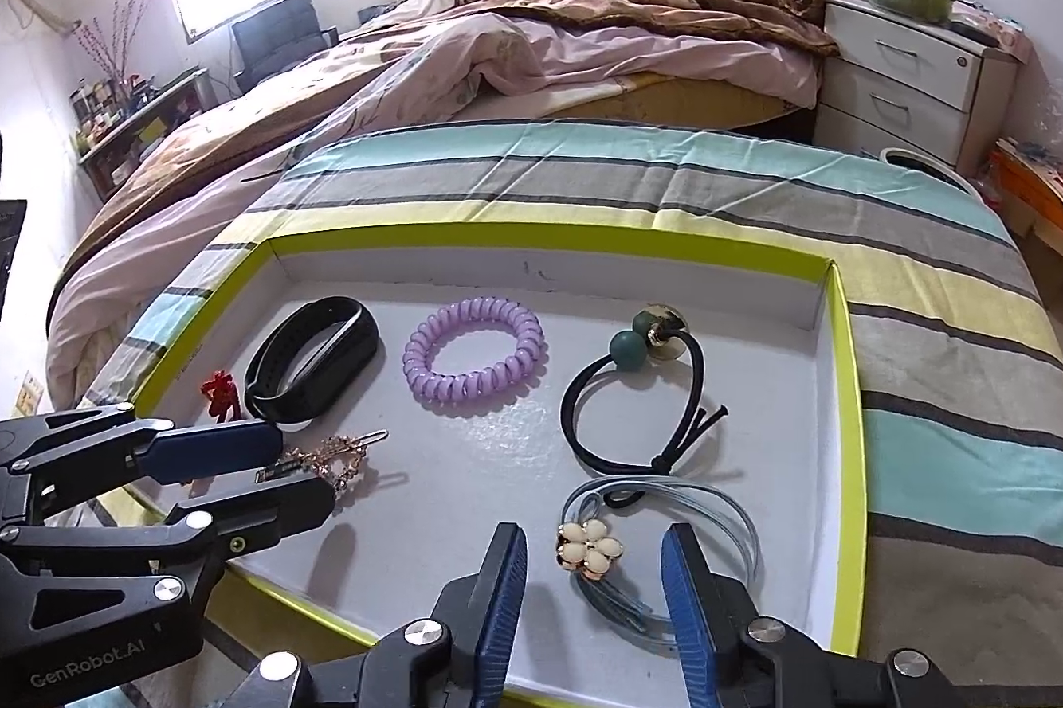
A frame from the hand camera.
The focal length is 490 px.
Suppose you stand behind the camera facing the same way. Which shoulder, right or left, is the white nightstand at pixel (x=905, y=84) farther from?
a: left
b: right
=> a: left
Suppose the striped bedcover at pixel (x=990, y=569) is pushed on its right side, camera view. Does it slide toward the white flower at pixel (x=586, y=551)?
a: yes
b: no
=> a: yes
A crop window is centered on the white flower at pixel (x=586, y=551). To re-center it on the striped bedcover at pixel (x=990, y=569), which way should it slide, right or left?
a: left
b: right
=> b: right
Which of the white nightstand at pixel (x=905, y=84) or the striped bedcover at pixel (x=990, y=569) leaves more empty space between itself and the bottom of the image?
a: the striped bedcover
b: the white nightstand
=> b: the white nightstand
If an ultrasonic sensor beside the lens pinged both, which echo would return last: the striped bedcover at pixel (x=990, y=569) or the white nightstand at pixel (x=905, y=84)?
a: the white nightstand
b: the striped bedcover
=> a: the white nightstand
